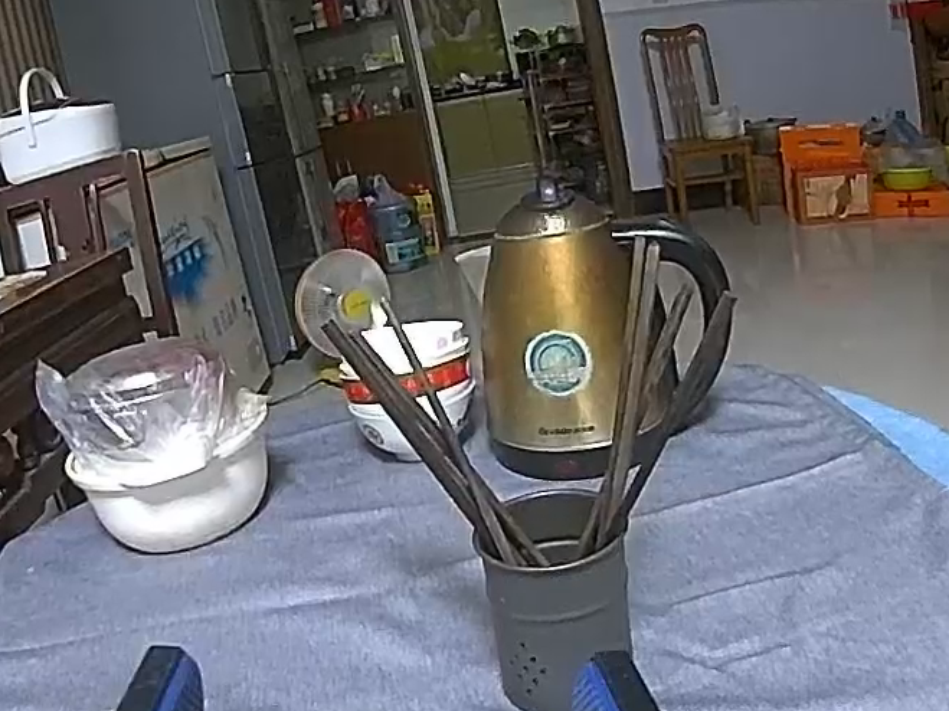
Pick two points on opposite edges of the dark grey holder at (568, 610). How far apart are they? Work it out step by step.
Physical span ≈ 6.9 cm
Edge pixels: (492, 615), (627, 592)
Span in the image = √((627 − 492)² + (615 − 592)²) = 137 px
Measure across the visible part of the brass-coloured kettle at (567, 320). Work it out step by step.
Physical span ≈ 21.6 cm
Edge pixels: (489, 433), (639, 218)
Span in the image = √((639 − 489)² + (433 − 218)²) = 262 px
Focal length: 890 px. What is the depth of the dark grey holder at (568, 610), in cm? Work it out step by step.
Distance from the camera = focal length × physical span ÷ span in the image = 890 × 6.9 ÷ 137 = 44.8 cm
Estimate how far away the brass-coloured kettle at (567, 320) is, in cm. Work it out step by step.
Distance from the camera = focal length × physical span ÷ span in the image = 890 × 21.6 ÷ 262 = 73.4 cm
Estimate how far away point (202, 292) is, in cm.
253.2
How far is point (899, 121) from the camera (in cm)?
404.6
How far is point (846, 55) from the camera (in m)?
4.11
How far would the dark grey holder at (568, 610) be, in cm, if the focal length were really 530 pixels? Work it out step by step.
Distance from the camera = focal length × physical span ÷ span in the image = 530 × 6.9 ÷ 137 = 26.7 cm
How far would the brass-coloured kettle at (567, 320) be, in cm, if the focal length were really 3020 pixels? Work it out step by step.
Distance from the camera = focal length × physical span ÷ span in the image = 3020 × 21.6 ÷ 262 = 249.0 cm
